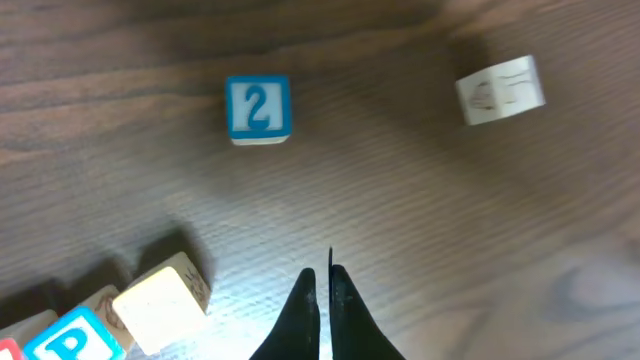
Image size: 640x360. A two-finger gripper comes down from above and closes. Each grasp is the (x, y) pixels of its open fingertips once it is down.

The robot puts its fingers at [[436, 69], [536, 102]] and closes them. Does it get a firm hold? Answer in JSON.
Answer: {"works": true}

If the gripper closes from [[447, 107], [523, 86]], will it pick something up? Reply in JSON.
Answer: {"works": true}

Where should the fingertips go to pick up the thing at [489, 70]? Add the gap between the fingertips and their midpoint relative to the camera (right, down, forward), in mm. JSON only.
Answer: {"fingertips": [[455, 49], [511, 145]], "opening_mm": 72, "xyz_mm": [107, -51, 207]}

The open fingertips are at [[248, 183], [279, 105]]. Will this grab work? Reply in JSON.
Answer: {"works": false, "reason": "finger_hits_object"}

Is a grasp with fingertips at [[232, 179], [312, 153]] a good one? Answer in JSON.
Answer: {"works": false, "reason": "slips"}

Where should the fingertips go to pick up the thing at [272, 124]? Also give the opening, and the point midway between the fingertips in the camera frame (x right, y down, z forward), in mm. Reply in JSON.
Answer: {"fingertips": [[206, 116], [303, 116]], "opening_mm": 52, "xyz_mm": [-33, -34, 177]}

